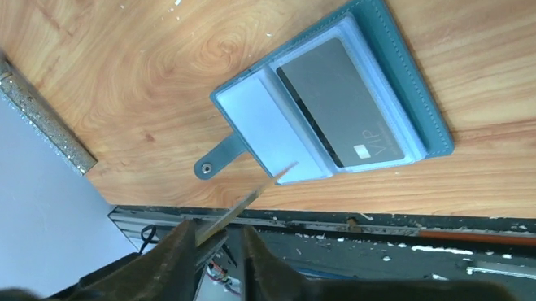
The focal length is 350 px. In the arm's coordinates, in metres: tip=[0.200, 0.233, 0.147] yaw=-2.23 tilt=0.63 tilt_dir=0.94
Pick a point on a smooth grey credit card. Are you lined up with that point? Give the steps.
Smooth grey credit card: pixel (321, 78)
Spot straight below the gripper: (339, 89)
Gap right in the image: about -0.012 m
Gap up in the image: about 0.003 m
Image right, in the arm's axes = (cos(yaw), sin(yaw)) = (cos(-2.23), sin(-2.23)) = (-0.612, -0.790)
Image up, in the arm's axes = (-sin(yaw), cos(yaw)) = (0.790, -0.612)
Move = gap right * image right + gap up * image up = -0.012 * (-0.612, -0.790) + 0.003 * (0.790, -0.612) = (0.010, 0.008) m
New position = tip + move = (0.200, 0.233) + (0.010, 0.008) = (0.210, 0.241) m
Distance to move = sqrt(0.010^2 + 0.008^2) = 0.013 m
Lined up (within 0.02 m)? 0.013 < 0.02, so yes
